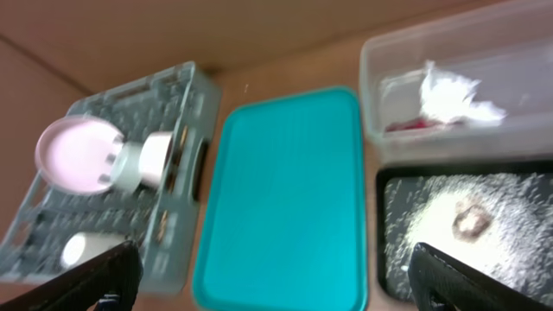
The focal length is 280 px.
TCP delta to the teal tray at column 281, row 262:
1.0 centimetres to the right, 28.3 centimetres down and 27.5 centimetres forward
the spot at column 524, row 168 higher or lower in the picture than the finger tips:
higher
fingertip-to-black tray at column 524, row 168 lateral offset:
33.0 centimetres to the right
